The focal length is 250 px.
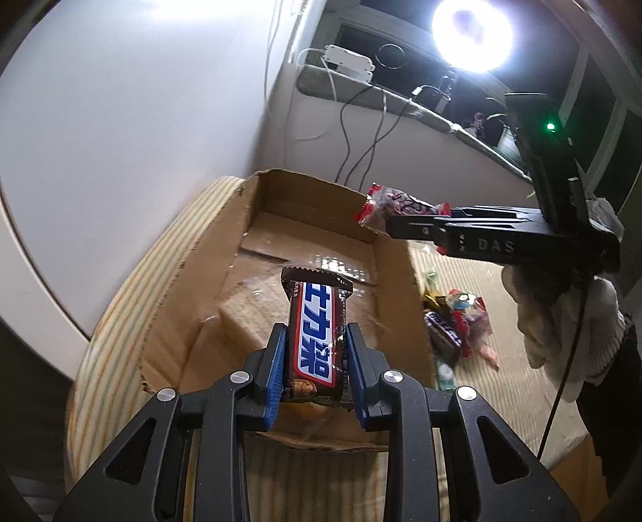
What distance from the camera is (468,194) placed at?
637 millimetres

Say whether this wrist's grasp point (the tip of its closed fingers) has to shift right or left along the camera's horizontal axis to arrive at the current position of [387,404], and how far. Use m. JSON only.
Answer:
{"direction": "right", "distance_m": 0.024}

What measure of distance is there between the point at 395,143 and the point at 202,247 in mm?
586

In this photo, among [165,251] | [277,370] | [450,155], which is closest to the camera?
[277,370]

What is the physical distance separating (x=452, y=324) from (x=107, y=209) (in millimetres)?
353

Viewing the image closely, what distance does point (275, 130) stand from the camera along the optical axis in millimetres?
582

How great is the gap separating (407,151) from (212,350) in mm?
643

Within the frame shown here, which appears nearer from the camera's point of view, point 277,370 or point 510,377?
point 277,370

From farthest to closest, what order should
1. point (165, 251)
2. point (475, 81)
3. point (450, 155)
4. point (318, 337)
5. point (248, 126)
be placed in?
point (475, 81), point (450, 155), point (248, 126), point (165, 251), point (318, 337)

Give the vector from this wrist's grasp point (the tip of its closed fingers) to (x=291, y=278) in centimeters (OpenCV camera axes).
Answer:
(-1.4, -2.8, 0.6)

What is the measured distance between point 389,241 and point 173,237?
0.248m

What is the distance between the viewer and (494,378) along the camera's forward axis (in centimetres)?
22.5

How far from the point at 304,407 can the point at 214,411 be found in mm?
91

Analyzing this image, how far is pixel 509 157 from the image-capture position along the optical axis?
1.903ft

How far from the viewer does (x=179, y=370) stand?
0.467ft

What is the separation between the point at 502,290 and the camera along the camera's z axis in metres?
0.363

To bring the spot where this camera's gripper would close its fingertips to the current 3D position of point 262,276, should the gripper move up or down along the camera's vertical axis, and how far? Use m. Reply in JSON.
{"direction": "up", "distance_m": 0.026}

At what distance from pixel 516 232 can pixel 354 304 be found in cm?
17.1

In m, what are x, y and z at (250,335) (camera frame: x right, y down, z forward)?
(-0.044, 0.046, 0.154)

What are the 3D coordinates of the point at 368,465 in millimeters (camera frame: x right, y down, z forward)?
(39, 151, 137)

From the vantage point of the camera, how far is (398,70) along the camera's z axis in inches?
52.45

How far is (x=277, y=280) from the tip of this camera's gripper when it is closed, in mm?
71

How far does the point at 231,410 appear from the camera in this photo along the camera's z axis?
0.062 meters

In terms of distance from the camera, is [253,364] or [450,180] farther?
[450,180]

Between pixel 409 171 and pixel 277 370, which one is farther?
pixel 409 171

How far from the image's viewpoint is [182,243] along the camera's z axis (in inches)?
9.52

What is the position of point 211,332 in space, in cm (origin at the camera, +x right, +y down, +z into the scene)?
(-8.3, 5.3, 17.8)
